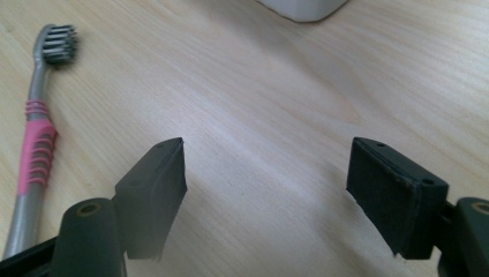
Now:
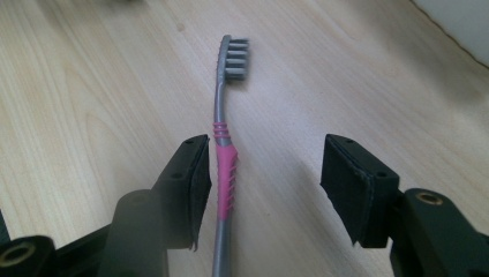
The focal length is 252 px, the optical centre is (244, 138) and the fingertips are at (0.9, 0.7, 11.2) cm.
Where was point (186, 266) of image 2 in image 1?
out of view
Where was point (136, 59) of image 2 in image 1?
out of view
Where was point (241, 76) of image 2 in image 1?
[64, 58]
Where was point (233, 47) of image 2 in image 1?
[54, 32]
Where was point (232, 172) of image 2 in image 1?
[39, 144]
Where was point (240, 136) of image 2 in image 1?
[63, 114]
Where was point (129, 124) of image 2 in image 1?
out of view
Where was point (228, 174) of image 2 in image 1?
[32, 146]
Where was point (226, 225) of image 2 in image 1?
[28, 201]
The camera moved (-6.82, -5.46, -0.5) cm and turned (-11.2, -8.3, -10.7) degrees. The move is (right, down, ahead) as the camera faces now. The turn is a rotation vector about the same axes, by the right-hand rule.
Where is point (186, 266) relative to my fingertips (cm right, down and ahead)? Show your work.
Same point in image 1: out of view, so can't triangulate
Depth by eye ~ 12.9 cm
Right of the camera = (x - centre x) * depth / focal length = (186 - 244) * 12.9 / 252 = -3.0 cm
Down from the camera = (y - centre y) * depth / focal length = (266 - 138) * 12.9 / 252 = 6.6 cm
Offset = (right, down, depth) - fingertips = (-3.0, 6.6, 12.9) - (0.9, 0.7, 11.2) = (-3.9, 5.9, 1.7) cm
Between the fingers? no
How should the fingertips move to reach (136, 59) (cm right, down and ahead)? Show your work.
Same point in image 1: out of view, so can't triangulate
Depth by eye ~ 16.6 cm
Right of the camera = (x - centre x) * depth / focal length = (136 - 244) * 16.6 / 252 = -7.1 cm
Down from the camera = (y - centre y) * depth / focal length = (59 - 138) * 16.6 / 252 = -5.2 cm
Offset = (right, down, depth) - fingertips = (-7.1, -5.2, 16.6) - (0.9, 0.7, 11.2) = (-8.0, -5.9, 5.4) cm
Between the fingers? no
